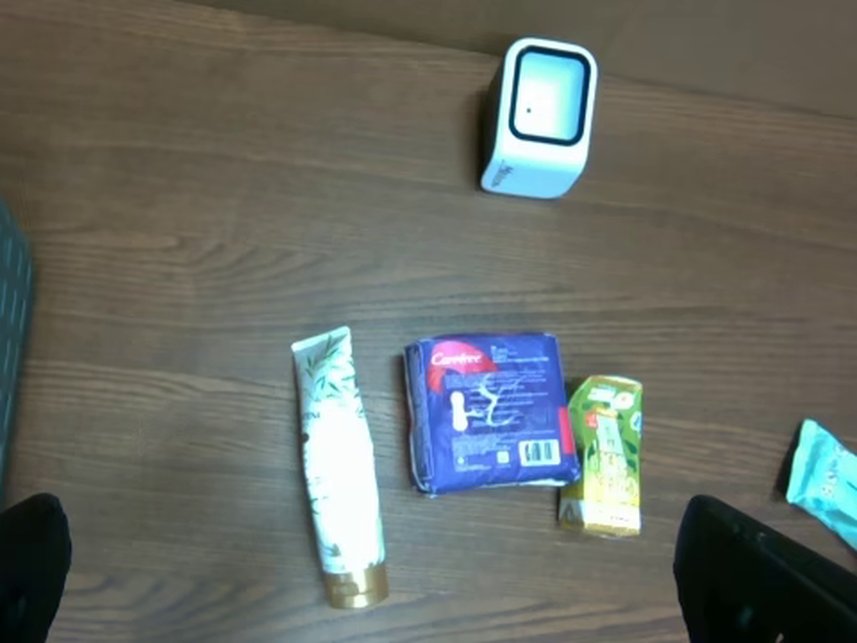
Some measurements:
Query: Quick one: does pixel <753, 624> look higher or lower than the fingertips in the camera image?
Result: lower
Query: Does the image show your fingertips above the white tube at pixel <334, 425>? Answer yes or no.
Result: no
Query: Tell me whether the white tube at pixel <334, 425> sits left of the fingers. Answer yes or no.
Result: yes
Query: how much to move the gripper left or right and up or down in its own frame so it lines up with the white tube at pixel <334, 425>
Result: left by 23 mm, down by 196 mm
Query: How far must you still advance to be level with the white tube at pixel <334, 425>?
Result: approx. 298 mm
